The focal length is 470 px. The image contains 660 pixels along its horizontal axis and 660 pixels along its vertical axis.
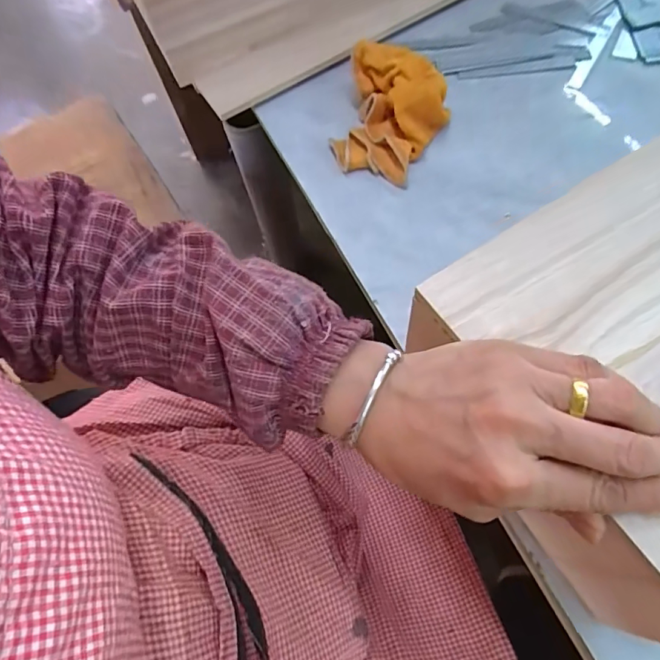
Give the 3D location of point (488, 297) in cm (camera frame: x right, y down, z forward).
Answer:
(8.3, -1.7, 24.4)

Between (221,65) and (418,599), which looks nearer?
(418,599)

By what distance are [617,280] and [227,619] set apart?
298 millimetres

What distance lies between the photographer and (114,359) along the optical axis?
0.821 ft

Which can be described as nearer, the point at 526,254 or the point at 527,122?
the point at 526,254

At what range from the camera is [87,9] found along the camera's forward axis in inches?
72.78

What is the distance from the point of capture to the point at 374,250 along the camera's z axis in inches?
16.10

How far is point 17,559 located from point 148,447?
226mm

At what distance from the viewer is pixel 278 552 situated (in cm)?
36.2

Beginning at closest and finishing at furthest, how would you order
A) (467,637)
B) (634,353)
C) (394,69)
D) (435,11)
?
(634,353), (467,637), (394,69), (435,11)

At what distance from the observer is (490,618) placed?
0.401 metres

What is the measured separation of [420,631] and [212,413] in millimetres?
260

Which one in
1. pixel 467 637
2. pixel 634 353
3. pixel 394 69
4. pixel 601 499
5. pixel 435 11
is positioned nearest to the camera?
pixel 601 499

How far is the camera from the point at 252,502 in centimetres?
37.2

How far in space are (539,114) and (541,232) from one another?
28.5 centimetres

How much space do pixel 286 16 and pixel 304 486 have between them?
1.569ft

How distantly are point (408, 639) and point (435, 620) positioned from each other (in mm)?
28

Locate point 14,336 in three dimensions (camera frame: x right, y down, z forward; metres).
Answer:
(-0.152, 0.003, 0.225)

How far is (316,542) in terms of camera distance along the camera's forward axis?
0.389 metres

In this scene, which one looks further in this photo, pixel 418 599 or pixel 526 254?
pixel 418 599

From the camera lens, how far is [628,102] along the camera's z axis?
0.468 metres

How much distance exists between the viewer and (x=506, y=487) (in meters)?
0.176

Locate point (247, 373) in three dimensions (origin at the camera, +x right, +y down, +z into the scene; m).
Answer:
(-0.038, 0.020, 0.214)
